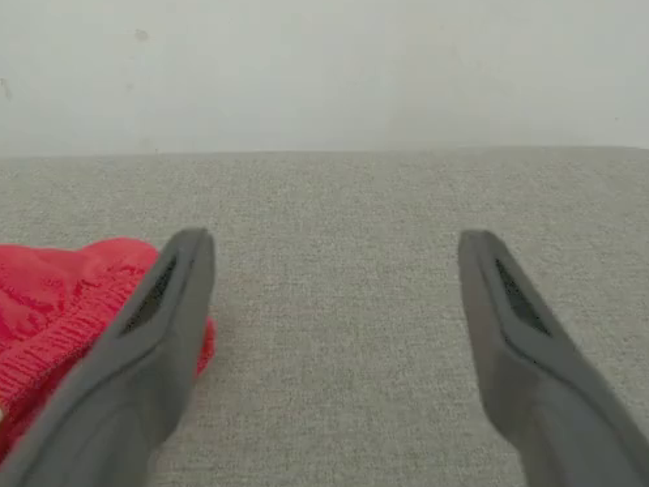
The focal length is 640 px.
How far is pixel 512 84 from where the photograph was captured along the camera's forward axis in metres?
0.558

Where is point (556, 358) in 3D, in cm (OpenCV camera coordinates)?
(3.0, 1.5, 8.3)

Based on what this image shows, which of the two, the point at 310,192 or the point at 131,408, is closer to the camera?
the point at 131,408

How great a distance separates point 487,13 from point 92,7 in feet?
1.070

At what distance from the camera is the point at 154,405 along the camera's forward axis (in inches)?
3.29

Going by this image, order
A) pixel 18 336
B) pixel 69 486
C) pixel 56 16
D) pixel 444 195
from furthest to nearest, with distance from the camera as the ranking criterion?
pixel 56 16 → pixel 444 195 → pixel 18 336 → pixel 69 486

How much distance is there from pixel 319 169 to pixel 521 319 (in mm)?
331

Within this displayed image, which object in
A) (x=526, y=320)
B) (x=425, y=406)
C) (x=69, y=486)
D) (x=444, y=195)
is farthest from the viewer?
(x=444, y=195)

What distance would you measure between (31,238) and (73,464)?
0.297 meters

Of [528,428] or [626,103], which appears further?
[626,103]

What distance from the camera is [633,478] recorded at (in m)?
0.066

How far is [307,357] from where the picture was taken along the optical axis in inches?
10.44

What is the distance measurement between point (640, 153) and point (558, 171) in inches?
3.12

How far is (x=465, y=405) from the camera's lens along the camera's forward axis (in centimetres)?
24.6

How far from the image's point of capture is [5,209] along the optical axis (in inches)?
14.44

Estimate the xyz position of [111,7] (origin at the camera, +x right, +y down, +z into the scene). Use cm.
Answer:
(-17.3, -19.4, 52.3)

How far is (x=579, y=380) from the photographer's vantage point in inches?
3.13

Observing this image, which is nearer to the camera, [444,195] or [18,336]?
[18,336]

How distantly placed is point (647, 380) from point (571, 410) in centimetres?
21.0

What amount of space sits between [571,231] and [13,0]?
465 mm

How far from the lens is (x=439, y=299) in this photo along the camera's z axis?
0.298 meters

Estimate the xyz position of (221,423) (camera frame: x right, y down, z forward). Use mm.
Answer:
(-37, 65, 237)

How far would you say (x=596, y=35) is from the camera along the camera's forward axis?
53.4 centimetres
